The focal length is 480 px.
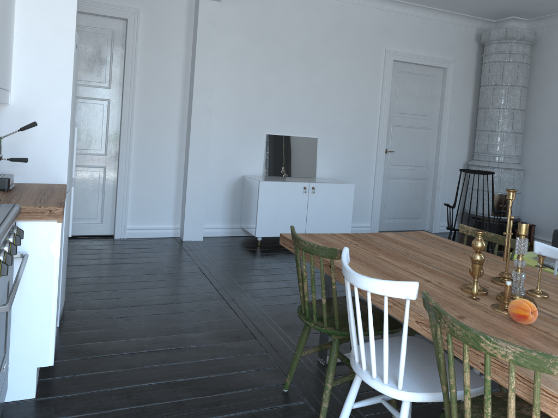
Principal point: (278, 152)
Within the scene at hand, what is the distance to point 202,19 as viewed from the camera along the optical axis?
5196 millimetres

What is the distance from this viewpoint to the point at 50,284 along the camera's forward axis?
7.12 feet

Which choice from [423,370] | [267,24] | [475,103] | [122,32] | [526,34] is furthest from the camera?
[475,103]

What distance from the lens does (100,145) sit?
512 cm

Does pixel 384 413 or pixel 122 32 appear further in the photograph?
pixel 122 32

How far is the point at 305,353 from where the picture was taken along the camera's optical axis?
2391 mm

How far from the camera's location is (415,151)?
22.1 feet

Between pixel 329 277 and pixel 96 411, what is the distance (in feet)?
4.28

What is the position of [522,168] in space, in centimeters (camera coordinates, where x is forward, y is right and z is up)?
(653, 332, -23)

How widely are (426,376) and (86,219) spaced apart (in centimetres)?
425

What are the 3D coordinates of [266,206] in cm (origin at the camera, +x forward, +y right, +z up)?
(525, -13, -60)

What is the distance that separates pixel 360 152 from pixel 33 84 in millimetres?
4351

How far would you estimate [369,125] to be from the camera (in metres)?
6.35

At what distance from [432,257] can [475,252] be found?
54 cm

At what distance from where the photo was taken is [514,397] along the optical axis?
47.3 inches

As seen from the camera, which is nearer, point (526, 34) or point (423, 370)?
point (423, 370)

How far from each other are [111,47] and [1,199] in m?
3.19

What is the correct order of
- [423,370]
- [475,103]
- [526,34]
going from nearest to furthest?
[423,370] < [526,34] < [475,103]

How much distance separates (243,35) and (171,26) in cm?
83

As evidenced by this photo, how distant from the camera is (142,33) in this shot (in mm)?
5154

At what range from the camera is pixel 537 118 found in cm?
661

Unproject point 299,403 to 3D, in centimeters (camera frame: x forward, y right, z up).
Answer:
(230, 10, -121)
